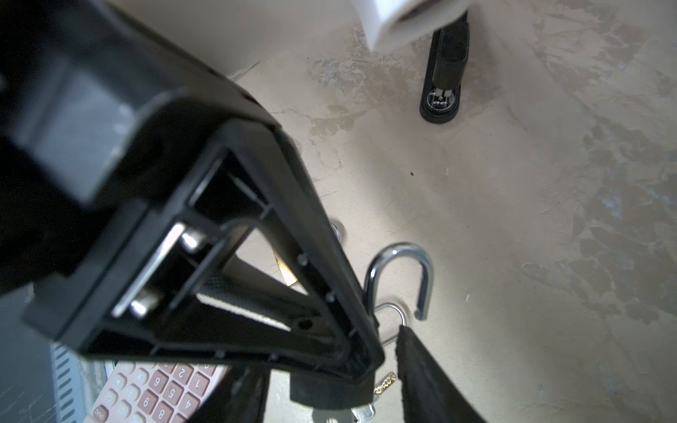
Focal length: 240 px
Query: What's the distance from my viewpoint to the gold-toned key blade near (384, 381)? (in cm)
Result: Estimated at 21.2 centimeters.
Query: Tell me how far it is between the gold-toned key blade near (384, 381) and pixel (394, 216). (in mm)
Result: roughly 144 millimeters
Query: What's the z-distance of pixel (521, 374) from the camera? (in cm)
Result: 19.4 centimeters from the camera.
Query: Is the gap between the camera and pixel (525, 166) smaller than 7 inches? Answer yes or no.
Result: no
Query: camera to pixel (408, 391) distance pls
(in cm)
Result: Around 8.2 centimeters.
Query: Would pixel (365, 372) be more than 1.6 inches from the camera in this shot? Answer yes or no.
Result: yes
